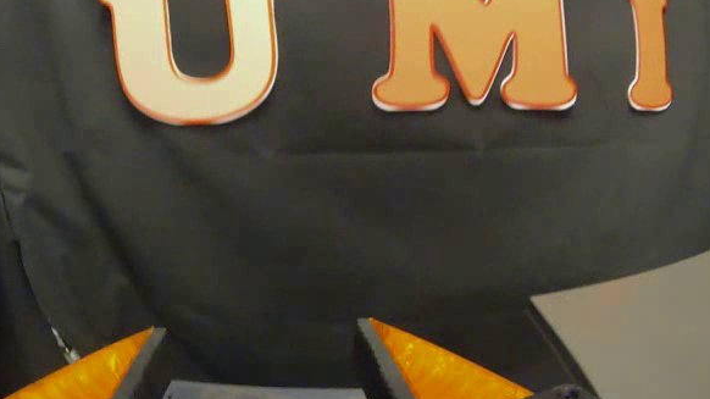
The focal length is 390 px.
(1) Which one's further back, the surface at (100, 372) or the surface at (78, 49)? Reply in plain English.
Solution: The surface at (78, 49), I'd say.
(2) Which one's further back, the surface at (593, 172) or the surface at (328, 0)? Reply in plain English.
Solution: The surface at (593, 172), I'd say.
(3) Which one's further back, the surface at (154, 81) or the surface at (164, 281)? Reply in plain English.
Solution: The surface at (164, 281), I'd say.
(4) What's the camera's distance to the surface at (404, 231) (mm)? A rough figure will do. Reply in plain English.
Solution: I'd say 442 mm.
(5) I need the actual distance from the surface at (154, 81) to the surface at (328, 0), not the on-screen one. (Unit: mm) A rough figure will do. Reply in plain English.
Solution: Somewhere around 210 mm.
